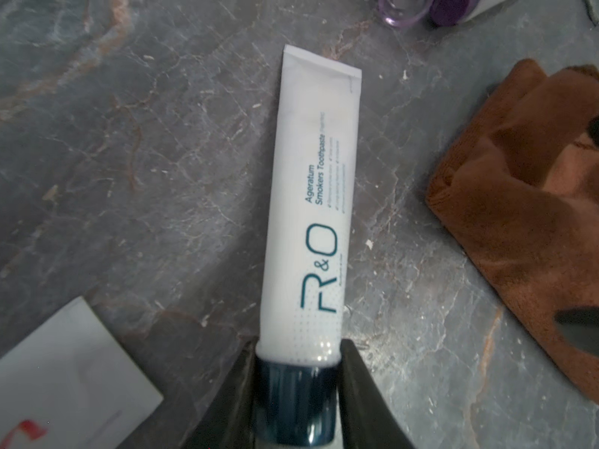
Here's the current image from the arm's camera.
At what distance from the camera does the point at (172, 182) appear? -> Roughly 11.6 cm.
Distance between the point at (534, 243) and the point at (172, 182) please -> Roughly 17.5 cm.
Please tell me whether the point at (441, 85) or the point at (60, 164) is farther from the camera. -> The point at (441, 85).
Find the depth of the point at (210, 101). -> Roughly 12.8 cm.
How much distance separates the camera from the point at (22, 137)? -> Roughly 10.2 cm.
